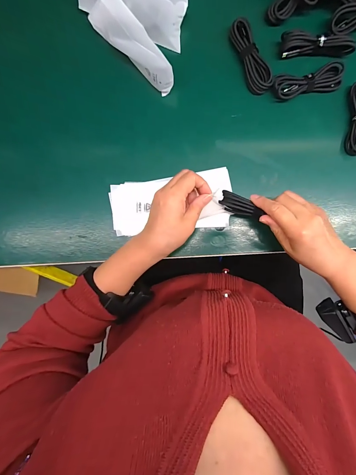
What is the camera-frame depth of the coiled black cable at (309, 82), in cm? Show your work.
Opposite edges: (272, 91), (343, 73)
Actual span parallel to the image plane ≈ 11.2 cm
Span in the image = √((343 - 272)² + (91 - 73)²) = 73 px
Focal length ≈ 240 px
Depth = focal length × actual span / span in the image = 240 × 11.2 / 73 = 36.8 cm
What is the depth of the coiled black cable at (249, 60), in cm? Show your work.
Opposite edges: (236, 19), (264, 93)
Actual span parallel to the image plane ≈ 12.0 cm
Span in the image = √((264 - 236)² + (93 - 19)²) = 79 px
Depth = focal length × actual span / span in the image = 240 × 12.0 / 79 = 36.5 cm
